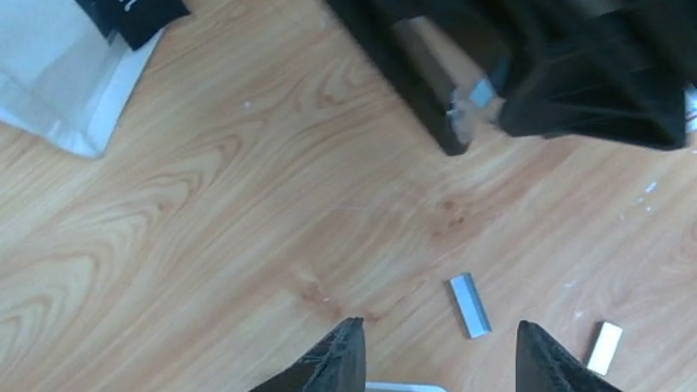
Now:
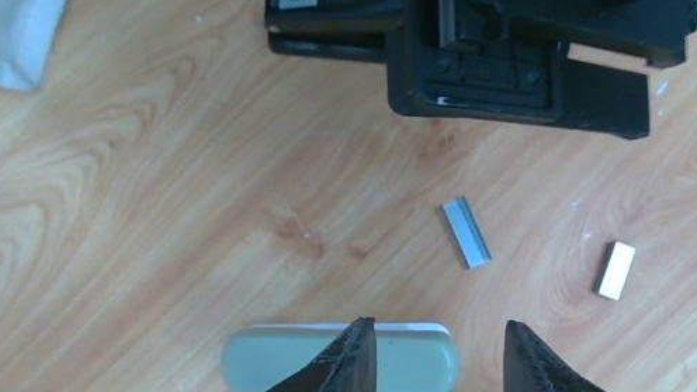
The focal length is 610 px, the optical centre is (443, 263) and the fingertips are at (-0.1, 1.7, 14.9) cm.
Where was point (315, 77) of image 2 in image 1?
[344, 161]
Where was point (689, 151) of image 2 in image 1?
[673, 243]
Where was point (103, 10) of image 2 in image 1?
[165, 92]
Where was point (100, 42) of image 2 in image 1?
[160, 119]
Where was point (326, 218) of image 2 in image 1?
[345, 285]
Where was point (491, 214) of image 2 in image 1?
[493, 290]
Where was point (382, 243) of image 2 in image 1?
[393, 310]
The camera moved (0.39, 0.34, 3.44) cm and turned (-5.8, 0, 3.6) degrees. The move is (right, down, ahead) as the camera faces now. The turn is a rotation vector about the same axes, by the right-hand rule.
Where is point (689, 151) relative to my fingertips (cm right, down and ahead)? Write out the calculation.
In image 1: (673, 243)
Lens distortion: small
With the camera's turn undone = (673, 243) rotated by (5.8, 0, -3.6) degrees = (672, 166)
Shift in x = 672 - 689 = -17 px
Pixels from centre = 672 - 443 = 229 px
Depth = (focal length * move right - pixels from centre * move ahead) / shift = (610 * 0.39 - 229 * 3.44) / (-17) = (237.9 - 787.76) / (-17) = -549.86 / (-17) = 32.3 cm
Right of the camera = (x - centre x) * depth / focal length = (689 - 443) * 32.3 / 610 = 13.0 cm
Down from the camera = (y - centre y) * depth / focal length = (151 - 263) * 32.3 / 610 = -5.9 cm
From the fingertips = (right, down, depth) - fingertips = (13.0, -5.9, 32.3) - (-0.1, 1.7, 14.9) = (13.1, -7.6, 17.4) cm
Between the fingers? no
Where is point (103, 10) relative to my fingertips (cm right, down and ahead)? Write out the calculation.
In image 1: (165, 92)
Lens distortion: too large to triangulate
Depth by eye ≈ 29.3 cm
Right of the camera ≈ -16.6 cm
Down from the camera ≈ -12.3 cm
From the fingertips = (right, down, depth) - fingertips = (-16.6, -12.3, 29.3) - (-0.1, 1.7, 14.9) = (-16.5, -14.0, 14.4) cm
Between the fingers? no
